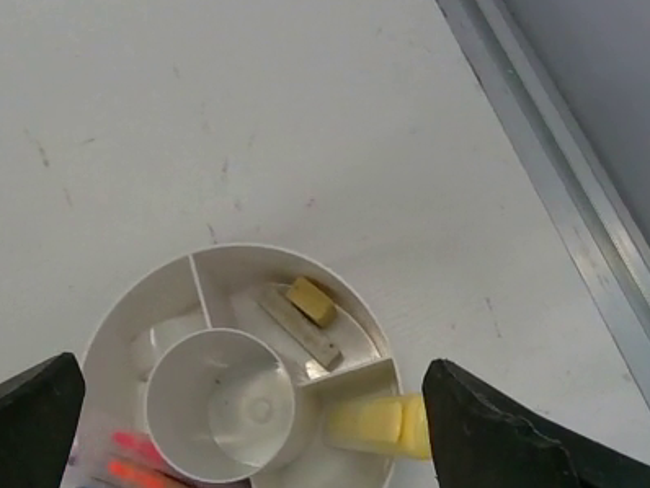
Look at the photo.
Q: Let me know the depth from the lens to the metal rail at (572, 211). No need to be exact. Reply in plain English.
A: The distance from the camera to the metal rail at (572, 211) is 40 cm.
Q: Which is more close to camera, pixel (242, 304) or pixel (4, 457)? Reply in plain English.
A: In this photo, of pixel (242, 304) and pixel (4, 457), the one closer to the camera is pixel (4, 457).
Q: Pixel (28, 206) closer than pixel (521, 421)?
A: No.
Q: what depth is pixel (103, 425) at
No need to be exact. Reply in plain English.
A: Pixel (103, 425) has a depth from the camera of 26 cm.
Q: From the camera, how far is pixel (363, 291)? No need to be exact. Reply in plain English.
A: Pixel (363, 291) is at a depth of 38 cm.
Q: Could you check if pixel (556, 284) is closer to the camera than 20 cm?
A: No.
